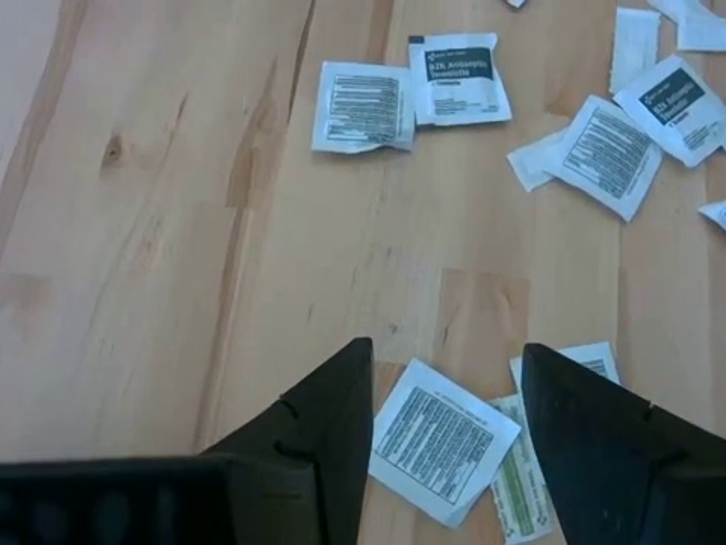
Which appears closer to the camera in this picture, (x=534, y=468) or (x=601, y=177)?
(x=534, y=468)

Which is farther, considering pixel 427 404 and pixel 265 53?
pixel 265 53

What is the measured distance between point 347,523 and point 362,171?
192 mm

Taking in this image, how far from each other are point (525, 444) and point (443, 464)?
3.8 cm

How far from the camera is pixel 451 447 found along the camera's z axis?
21.2 centimetres

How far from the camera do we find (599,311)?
0.225 m

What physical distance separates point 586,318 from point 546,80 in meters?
0.130

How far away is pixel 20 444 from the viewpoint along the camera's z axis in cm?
22.4

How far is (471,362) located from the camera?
0.223m

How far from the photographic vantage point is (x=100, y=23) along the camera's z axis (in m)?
0.277

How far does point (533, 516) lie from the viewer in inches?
8.05

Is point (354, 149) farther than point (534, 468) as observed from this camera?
Yes

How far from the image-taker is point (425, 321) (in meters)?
0.229

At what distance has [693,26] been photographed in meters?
0.262

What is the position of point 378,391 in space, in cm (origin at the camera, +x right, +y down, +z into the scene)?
(0.8, 5.4, 22.2)

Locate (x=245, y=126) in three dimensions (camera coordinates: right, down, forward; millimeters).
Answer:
(-59, -75, 258)

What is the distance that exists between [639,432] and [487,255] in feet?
0.578

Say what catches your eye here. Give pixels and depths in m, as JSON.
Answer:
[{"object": "printed packet", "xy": [437, 439], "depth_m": 0.214}, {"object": "pale green strip", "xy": [518, 488], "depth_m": 0.207}]
